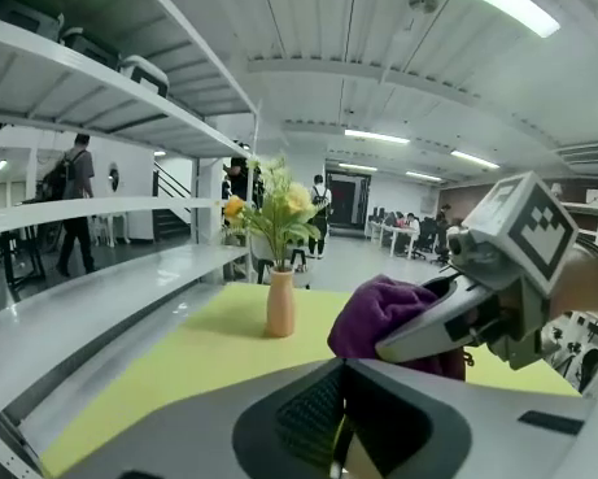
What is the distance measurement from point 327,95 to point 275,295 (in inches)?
137.94

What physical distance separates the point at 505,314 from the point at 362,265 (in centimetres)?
362.0

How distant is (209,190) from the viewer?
1.923 m

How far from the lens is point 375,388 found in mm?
66

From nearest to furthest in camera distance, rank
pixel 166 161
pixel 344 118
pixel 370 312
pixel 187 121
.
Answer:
pixel 370 312 → pixel 187 121 → pixel 344 118 → pixel 166 161

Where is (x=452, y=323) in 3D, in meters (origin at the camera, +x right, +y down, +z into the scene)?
(0.108, 0.059, 0.105)

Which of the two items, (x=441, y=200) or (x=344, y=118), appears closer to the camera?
(x=344, y=118)

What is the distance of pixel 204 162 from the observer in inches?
73.37

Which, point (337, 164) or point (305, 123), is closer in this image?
point (305, 123)

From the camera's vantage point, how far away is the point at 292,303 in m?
0.358

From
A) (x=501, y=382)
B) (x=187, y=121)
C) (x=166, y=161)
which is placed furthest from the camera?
(x=166, y=161)

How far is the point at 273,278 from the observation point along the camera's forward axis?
35.2 centimetres

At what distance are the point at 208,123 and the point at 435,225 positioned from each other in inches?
205.63

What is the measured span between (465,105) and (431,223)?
328.6 centimetres

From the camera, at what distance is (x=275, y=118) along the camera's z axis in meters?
3.783

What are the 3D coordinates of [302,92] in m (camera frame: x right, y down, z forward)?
(-0.021, -2.369, 2.855)

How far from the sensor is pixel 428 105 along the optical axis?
237.7 cm

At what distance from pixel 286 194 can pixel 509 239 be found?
333mm

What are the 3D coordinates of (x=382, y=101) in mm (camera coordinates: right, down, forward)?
(1225, -2265, 2676)

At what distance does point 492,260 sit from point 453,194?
6.375 metres

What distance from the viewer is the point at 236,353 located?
12.01 inches

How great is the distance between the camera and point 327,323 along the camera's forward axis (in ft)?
1.342

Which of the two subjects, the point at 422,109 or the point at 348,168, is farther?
the point at 348,168
